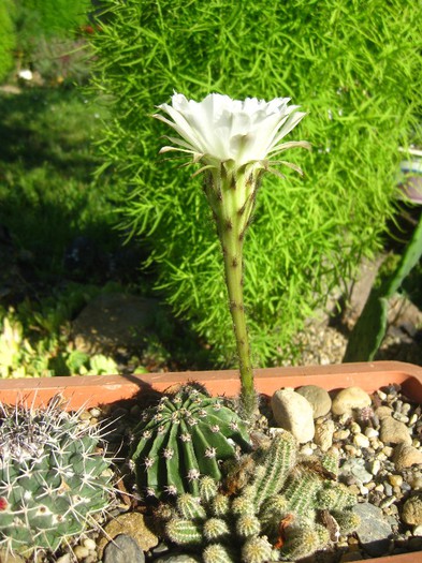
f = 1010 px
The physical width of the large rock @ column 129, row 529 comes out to 0.030 m.
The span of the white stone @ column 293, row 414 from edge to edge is 0.025 m.
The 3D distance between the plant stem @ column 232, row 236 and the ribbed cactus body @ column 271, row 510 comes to 0.159 m.
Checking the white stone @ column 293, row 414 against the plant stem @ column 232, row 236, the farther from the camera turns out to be the white stone.
